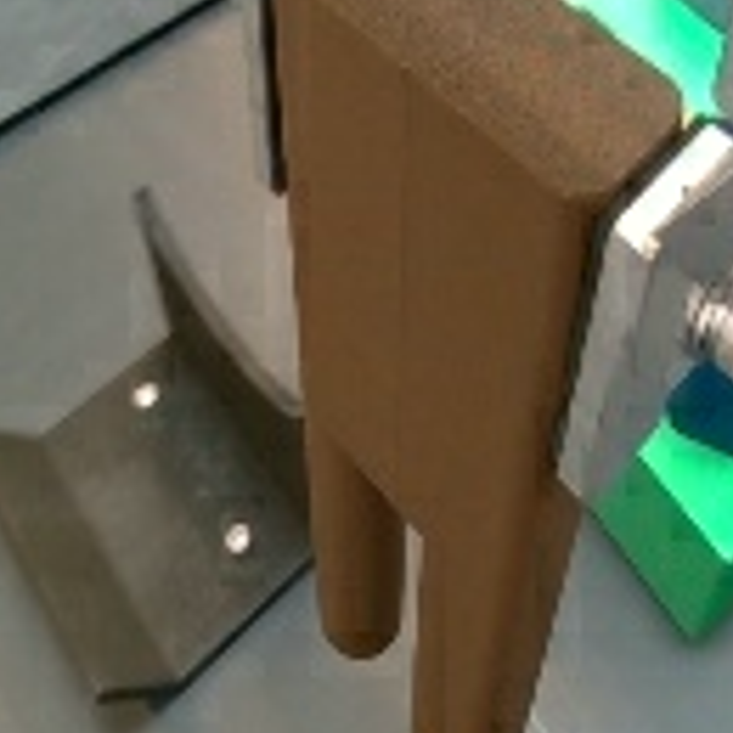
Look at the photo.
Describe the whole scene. A brown piece with leg-like prongs fills the middle of the view, with metal gripper parts beside it. A bent metal bracket with two bright round spots lies on a grey surface to the left. Bright green and dark blue items are partly visible on the right.
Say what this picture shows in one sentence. It is a close-up of a brown pronged piece between metal gripper parts, with a metal bracket on the left and green items on the right.
Which of the two, the tall brown block seen at 453,352 or the spot at pixel 171,465, is further from the camera? Reply in plain English. That's the spot at pixel 171,465.
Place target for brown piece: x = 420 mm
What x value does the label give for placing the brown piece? 420 mm
Quick one: the spot at pixel 504,685 or the spot at pixel 465,98, which is farther out from the camera? Reply in plain English. My answer is the spot at pixel 504,685.
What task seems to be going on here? Gripping or handling a brown piece
